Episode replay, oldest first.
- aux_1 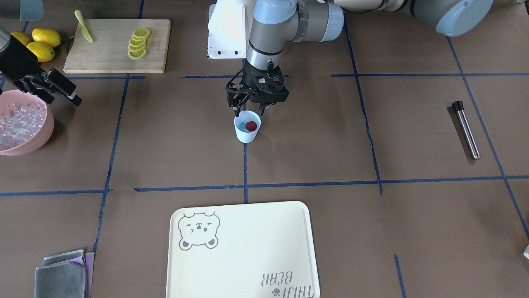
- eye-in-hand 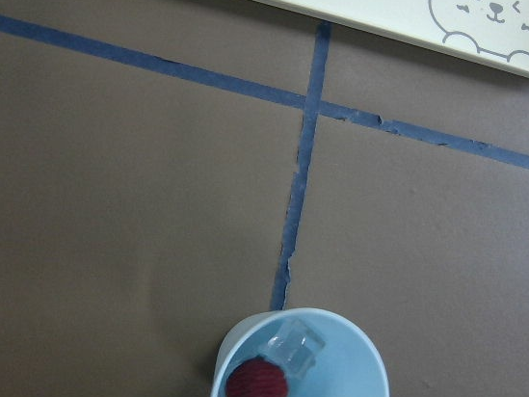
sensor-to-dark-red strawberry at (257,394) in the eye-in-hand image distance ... 223 mm
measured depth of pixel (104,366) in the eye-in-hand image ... 248 mm
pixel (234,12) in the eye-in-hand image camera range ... 294 mm
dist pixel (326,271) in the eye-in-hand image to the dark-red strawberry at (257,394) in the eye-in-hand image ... 89 mm
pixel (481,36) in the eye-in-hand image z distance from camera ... 329 mm
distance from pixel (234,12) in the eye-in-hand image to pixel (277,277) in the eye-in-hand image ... 173 mm
